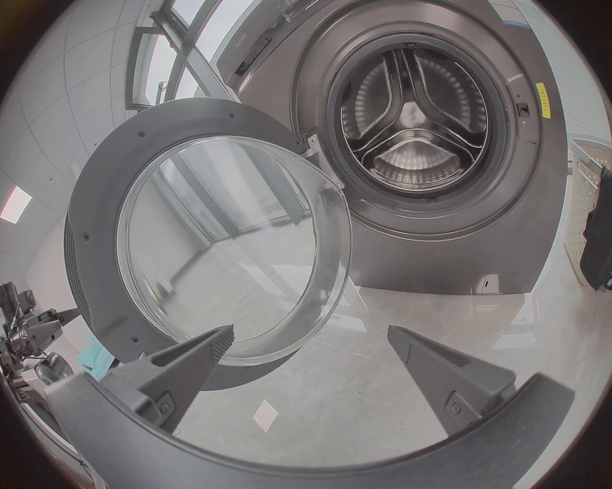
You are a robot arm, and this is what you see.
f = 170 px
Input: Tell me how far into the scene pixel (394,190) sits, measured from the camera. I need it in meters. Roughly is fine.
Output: roughly 0.34 m
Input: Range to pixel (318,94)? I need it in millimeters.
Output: roughly 233 mm
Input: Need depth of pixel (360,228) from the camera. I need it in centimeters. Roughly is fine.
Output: roughly 41 cm
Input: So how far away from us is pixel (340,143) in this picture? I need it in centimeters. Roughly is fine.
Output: roughly 30 cm
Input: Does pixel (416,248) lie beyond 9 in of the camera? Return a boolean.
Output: true
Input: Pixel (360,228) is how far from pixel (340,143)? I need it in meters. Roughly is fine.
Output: roughly 0.21 m
